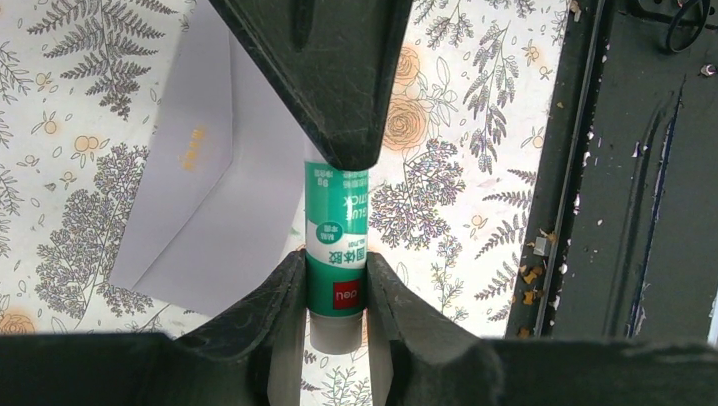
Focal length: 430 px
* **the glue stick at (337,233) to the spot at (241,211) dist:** 192 millimeters
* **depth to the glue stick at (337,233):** 125 millimeters
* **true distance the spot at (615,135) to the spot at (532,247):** 103 millimeters
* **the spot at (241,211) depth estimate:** 301 millimeters
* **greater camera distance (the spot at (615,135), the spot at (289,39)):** the spot at (615,135)
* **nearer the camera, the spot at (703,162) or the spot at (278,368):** the spot at (278,368)
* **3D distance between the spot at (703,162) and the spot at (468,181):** 178 millimeters
